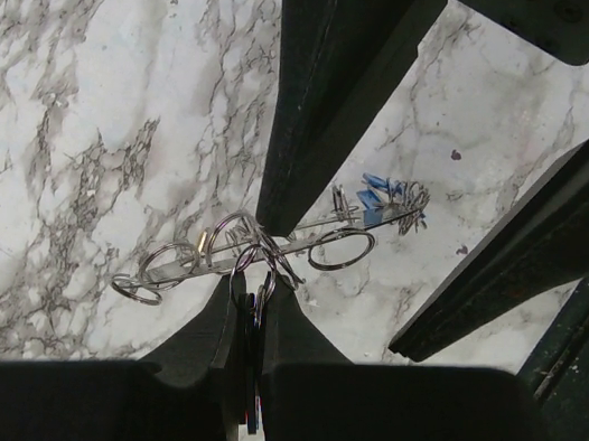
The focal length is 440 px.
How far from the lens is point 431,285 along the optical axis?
14.71 inches

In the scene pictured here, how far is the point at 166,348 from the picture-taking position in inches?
3.26

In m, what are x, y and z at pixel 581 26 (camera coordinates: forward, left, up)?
(0.097, -0.062, 0.042)

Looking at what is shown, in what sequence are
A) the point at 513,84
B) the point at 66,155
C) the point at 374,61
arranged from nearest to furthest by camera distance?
the point at 374,61
the point at 513,84
the point at 66,155

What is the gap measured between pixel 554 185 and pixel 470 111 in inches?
12.44

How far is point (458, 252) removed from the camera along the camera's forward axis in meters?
0.371

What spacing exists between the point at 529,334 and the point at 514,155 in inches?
5.88

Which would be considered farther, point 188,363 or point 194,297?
point 194,297

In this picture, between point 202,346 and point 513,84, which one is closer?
point 202,346

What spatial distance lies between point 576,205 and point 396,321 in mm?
322

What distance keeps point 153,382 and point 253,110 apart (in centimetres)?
35.7

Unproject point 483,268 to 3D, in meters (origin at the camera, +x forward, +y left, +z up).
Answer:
(0.086, -0.036, -0.009)

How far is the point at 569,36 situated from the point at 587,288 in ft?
1.081

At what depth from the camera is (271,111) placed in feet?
1.241

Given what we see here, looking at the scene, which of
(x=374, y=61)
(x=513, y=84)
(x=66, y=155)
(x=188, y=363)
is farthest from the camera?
(x=66, y=155)

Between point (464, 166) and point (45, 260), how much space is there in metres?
0.383

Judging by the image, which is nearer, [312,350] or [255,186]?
[312,350]

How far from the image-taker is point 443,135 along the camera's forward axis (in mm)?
369

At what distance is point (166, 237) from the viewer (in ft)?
1.275

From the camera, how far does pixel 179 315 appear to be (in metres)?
0.390

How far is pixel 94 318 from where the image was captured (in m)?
0.396

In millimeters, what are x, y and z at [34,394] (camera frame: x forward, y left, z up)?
(32, 19, -13)

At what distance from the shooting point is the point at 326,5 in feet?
0.252
